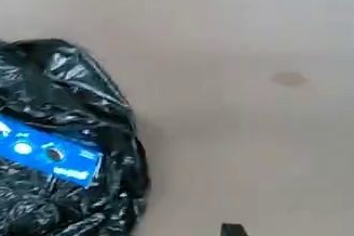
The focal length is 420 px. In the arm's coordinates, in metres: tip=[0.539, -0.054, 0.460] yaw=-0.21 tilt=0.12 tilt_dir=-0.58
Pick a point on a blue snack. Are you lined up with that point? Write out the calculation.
Blue snack: at (33, 147)
Spot straight below the gripper: (87, 78)
Offset right in the picture ≈ -0.074 m
Offset up in the picture ≈ -0.088 m
Picture right, in the arm's axes = (cos(yaw), sin(yaw)) = (cos(-0.21), sin(-0.21)) = (0.978, -0.208)
Picture up, in the arm's axes = (-sin(yaw), cos(yaw)) = (0.208, 0.978)
Move = offset right × picture right + offset up × picture up = -0.074 × (0.978, -0.208) + (-0.088) × (0.208, 0.978) = (-0.091, -0.071) m
Goal = tip + move = (0.539, -0.054) + (-0.091, -0.071) = (0.448, -0.125) m
Length of the move = √((-0.091)² + (-0.071)²) = 0.115 m
Lined up (within 0.02 m)? 0.115 ≥ 0.02, so no
